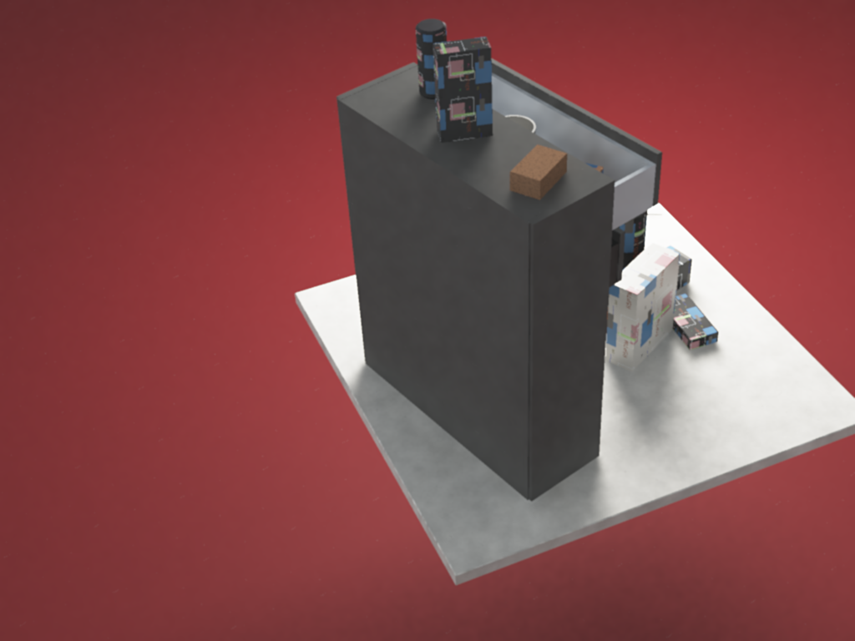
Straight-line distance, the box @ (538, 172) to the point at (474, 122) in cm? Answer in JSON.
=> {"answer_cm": 19}
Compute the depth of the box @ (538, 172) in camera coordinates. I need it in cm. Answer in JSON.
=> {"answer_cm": 206}
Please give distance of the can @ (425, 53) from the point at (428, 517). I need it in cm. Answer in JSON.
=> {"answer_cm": 84}
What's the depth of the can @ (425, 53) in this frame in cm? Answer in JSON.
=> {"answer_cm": 225}
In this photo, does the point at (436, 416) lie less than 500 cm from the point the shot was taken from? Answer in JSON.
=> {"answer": true}
